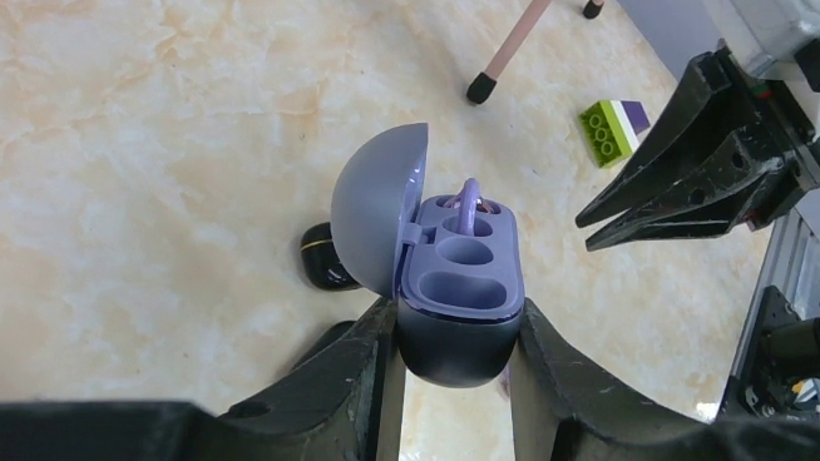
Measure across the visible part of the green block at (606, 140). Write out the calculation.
Real size ≈ 6.5 cm
Opposite edges: (590, 107), (617, 161)
Size in pixels = √((617 - 590)² + (161 - 107)²) = 60 px
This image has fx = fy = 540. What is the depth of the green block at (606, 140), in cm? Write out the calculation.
Depth = focal length × real size / size in pixels = 540 × 6.5 / 60 = 58.5 cm
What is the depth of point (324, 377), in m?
0.088
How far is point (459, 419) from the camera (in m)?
0.368
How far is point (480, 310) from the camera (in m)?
0.109
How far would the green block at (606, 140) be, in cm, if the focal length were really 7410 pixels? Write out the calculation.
Depth = focal length × real size / size in pixels = 7410 × 6.5 / 60 = 802.8 cm
